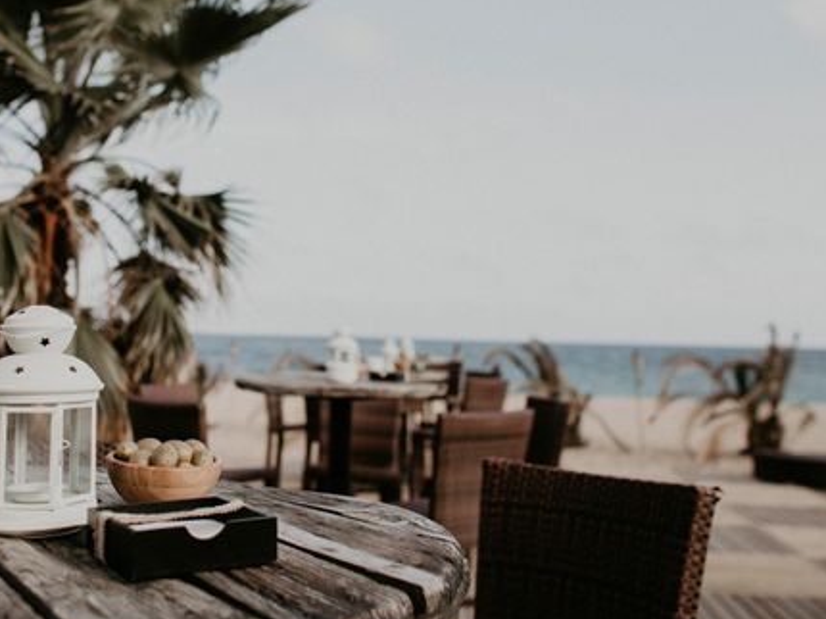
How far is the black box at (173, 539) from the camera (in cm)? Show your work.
Opposite edges: (92, 547), (278, 529)
Actual size ≈ 22.6 cm
Size in pixels = √((278 - 92)² + (547 - 529)²) = 187 px
Focal length ≈ 870 px
Depth = focal length × actual size / size in pixels = 870 × 22.6 / 187 = 105.1 cm
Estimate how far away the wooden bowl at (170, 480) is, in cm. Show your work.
Opposite edges: (108, 476), (220, 476)
Actual size ≈ 16.9 cm
Size in pixels = 220 - 108 = 112 px
Depth = focal length × actual size / size in pixels = 870 × 16.9 / 112 = 131.3 cm
